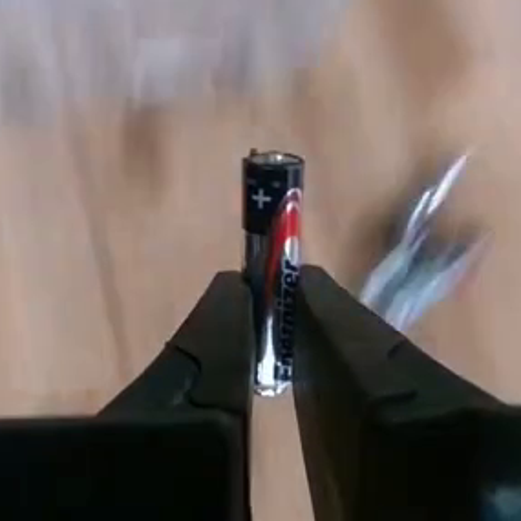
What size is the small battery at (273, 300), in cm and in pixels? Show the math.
Actual size ≈ 3.9 cm
Edge pixels: (273, 152), (273, 395)
Apparent size = 395 - 152 = 243 px
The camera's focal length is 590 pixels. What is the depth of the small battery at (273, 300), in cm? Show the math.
Distance from the camera = focal length · actual size / apparent size = 590 · 3.9 / 243 = 9.5 cm
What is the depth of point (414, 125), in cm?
25.9
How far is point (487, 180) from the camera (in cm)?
25.5
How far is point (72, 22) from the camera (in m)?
0.269
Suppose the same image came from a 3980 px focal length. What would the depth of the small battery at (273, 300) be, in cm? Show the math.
Distance from the camera = focal length · actual size / apparent size = 3980 · 3.9 / 243 = 63.9 cm
